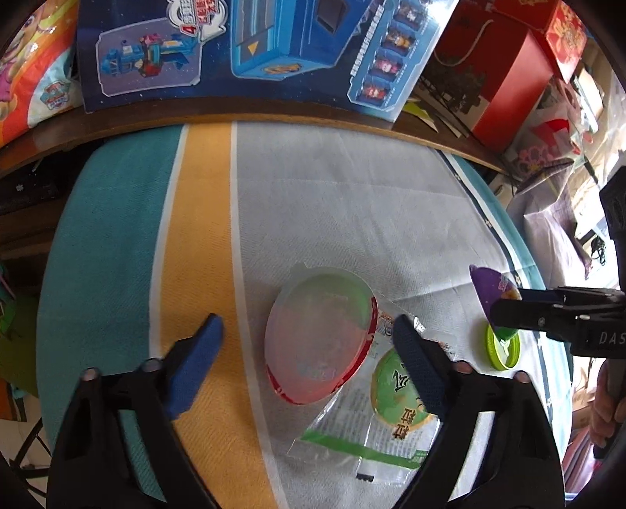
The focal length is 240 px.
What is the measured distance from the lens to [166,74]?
17.3cm

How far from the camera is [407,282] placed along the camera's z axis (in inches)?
6.84

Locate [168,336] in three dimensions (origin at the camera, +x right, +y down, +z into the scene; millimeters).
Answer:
(-76, 46, 112)

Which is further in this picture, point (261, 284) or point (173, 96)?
point (173, 96)

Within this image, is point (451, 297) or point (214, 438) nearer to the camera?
point (214, 438)

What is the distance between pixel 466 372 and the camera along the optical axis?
0.06 meters

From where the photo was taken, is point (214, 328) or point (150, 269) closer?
point (214, 328)

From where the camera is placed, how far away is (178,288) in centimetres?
12.8

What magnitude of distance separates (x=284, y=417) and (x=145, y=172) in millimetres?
211

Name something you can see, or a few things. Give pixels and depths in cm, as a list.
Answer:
- wrapper (376, 415): 9.7 cm
- egg shell (319, 337): 11.2 cm
- tabletop (352, 204): 20.3 cm

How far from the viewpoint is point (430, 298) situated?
17.1 cm

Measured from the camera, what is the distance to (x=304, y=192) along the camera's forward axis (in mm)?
197

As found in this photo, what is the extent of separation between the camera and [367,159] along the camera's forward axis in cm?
25.0

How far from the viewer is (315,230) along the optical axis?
0.18 metres

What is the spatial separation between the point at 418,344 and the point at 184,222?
6.25 inches

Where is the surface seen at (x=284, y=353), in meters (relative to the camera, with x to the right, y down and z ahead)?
(-0.011, 0.049, 0.112)

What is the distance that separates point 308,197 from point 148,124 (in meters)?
0.19

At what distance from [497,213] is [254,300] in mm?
385
